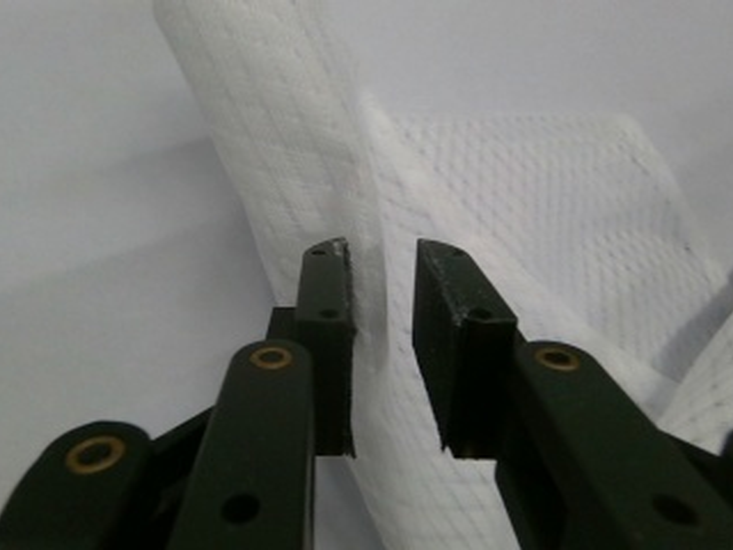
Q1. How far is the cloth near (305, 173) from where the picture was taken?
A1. The depth is 130 millimetres.

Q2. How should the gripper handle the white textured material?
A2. Pinch a raised fold gently.

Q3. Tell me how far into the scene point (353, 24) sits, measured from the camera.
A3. I'd estimate 185 millimetres.

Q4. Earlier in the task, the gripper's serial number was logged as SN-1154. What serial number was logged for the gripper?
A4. SN-1154

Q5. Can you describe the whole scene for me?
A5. A black two-fingered gripper reaches in from the bottom of the view with its fingers apart. In front of it is a folded, textured white fabric lying on a plain, pale surface. The lighting is soft, with a few faint shadows.

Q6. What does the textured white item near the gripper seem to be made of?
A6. It seems to be made of a thin, soft woven or mesh-like fabric.

